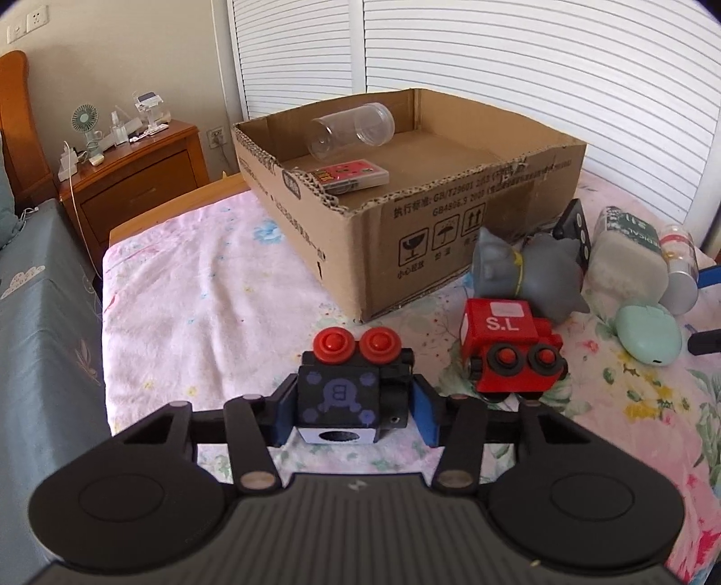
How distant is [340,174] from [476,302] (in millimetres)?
165

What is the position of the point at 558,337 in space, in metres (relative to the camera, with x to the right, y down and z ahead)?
(0.103, 0.018, 0.149)

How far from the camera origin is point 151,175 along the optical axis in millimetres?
814

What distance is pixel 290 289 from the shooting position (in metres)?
0.22

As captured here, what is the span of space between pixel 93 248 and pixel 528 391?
1.10m

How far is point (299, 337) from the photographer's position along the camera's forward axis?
191 millimetres

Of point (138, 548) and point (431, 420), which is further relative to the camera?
point (431, 420)

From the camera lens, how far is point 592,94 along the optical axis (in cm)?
36.0

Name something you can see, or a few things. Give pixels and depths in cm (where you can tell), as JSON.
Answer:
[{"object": "red card pack", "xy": [352, 178], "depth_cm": 26.1}, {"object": "red toy block", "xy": [509, 346], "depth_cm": 14.5}, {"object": "black toy block", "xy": [338, 396], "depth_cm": 12.9}, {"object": "cardboard box", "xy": [405, 216], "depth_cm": 15.6}, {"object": "clear jar", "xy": [352, 131]}]

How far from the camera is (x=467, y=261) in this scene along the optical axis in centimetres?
21.5

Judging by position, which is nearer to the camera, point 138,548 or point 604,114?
point 138,548

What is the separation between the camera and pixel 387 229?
15.5 cm

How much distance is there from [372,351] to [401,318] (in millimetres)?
57

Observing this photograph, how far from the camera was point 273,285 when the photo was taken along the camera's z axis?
22.4 centimetres

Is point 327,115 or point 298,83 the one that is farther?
point 298,83

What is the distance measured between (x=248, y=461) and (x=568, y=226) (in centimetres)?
23.6

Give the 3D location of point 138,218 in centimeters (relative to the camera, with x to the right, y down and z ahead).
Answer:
(-24.9, -9.6, 31.7)

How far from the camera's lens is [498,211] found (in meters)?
0.20
